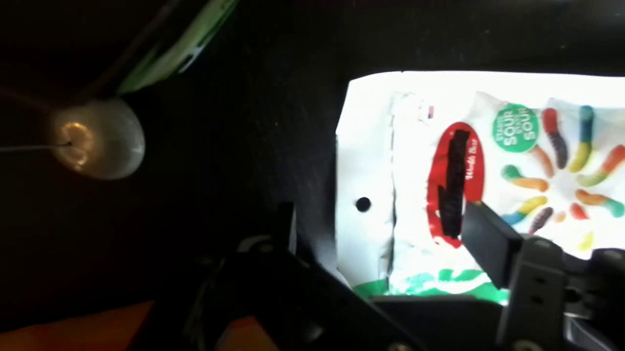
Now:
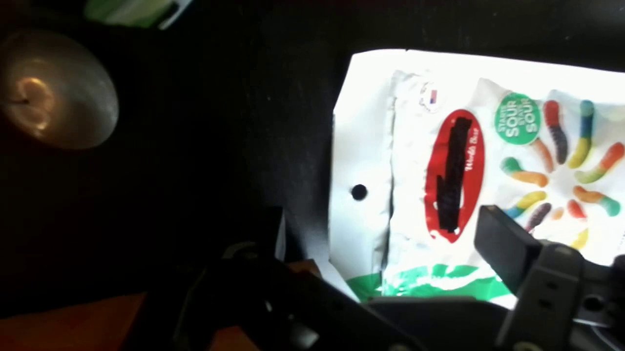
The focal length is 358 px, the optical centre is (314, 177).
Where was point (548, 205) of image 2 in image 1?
[549, 209]
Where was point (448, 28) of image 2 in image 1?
[441, 48]
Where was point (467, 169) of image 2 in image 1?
[467, 178]
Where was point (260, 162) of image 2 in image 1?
[271, 180]
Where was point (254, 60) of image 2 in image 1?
[261, 91]
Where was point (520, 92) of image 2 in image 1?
[517, 102]
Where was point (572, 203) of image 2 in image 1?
[574, 206]
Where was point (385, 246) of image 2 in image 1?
[391, 254]
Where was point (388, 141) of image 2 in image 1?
[389, 156]
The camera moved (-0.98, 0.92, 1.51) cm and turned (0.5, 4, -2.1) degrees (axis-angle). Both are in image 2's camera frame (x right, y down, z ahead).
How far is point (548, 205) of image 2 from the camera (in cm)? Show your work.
In image 1: (549, 209)
Lens distortion: small
With the camera's turn undone = (549, 209) rotated by (-0.5, -4, 2.1) degrees = (514, 219)
Shift in x = 514 - 548 = -34 px
Pixels from centre = 514 - 314 = 200 px
Depth = (focal length × move right - pixels from centre × move ahead) / shift = (358 × (-0.98) - 200 × 1.51) / (-34) = (-350.84 - 302) / (-34) = -652.84 / (-34) = 19.2 cm
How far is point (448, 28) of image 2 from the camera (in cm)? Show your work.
In image 1: (441, 48)
Lens distortion: small
With the camera's turn undone = (441, 48) rotated by (-0.5, -4, 2.1) degrees = (418, 59)
Shift in y = 59 - 28 = 31 px
Pixels from centre = 59 - 177 = -118 px
Depth = (focal length × move down - pixels from centre × move ahead) / shift = (358 × 0.92 - (-118) × 1.51) / 31 = (329.36 - (-178.18)) / 31 = 507.54 / 31 = 16.4 cm
